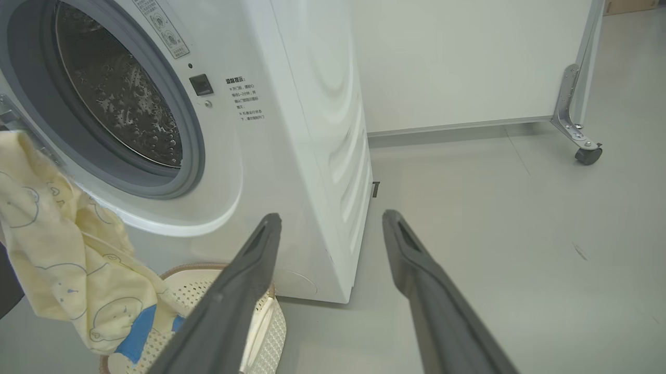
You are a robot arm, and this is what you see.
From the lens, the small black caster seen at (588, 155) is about 25.2 inches away.
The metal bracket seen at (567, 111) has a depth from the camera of 28.8 inches.
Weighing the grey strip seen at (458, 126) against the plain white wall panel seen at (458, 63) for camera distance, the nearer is the plain white wall panel.
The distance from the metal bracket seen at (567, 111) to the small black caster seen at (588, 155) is 6.7 inches.
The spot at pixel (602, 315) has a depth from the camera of 15.7 inches.
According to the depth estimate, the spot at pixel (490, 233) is 22.5 inches from the camera.
